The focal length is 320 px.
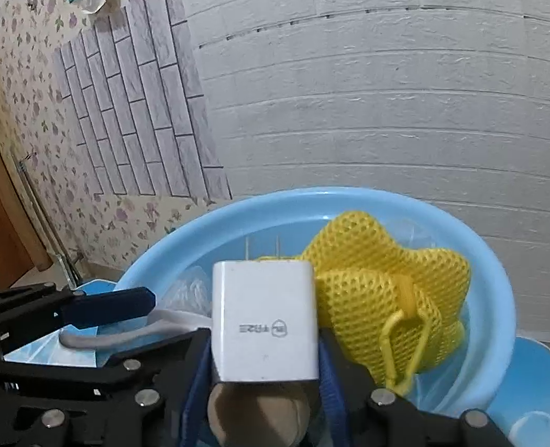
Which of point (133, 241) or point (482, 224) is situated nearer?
point (482, 224)

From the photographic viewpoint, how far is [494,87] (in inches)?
17.53

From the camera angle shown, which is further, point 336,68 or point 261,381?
point 336,68

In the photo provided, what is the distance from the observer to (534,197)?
19.57 inches

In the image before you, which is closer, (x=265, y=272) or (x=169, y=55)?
(x=265, y=272)

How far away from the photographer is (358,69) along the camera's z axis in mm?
549

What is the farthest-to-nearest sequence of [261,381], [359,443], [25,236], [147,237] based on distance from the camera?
[25,236], [147,237], [261,381], [359,443]

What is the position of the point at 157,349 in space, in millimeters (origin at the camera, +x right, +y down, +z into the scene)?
(-50, 52, 121)

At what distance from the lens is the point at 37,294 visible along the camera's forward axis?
0.490 feet

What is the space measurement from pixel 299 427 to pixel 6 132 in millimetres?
1931

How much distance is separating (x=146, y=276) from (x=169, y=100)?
26.35 inches

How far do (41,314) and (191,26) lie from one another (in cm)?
70.7

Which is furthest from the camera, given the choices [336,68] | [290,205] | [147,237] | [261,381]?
[147,237]

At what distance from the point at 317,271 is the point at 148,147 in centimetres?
87.5

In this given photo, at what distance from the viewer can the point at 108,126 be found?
0.898 meters

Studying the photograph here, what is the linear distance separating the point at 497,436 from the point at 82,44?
1.149 meters

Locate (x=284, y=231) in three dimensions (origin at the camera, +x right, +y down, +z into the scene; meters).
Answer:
(0.008, 0.008, 0.297)

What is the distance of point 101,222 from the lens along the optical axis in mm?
1203

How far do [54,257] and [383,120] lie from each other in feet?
6.466

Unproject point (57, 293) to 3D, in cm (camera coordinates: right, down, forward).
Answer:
(-12.2, 3.7, 14.8)

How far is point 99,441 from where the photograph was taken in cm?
5.6

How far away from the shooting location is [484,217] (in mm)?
574

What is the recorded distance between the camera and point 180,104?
75.5 centimetres
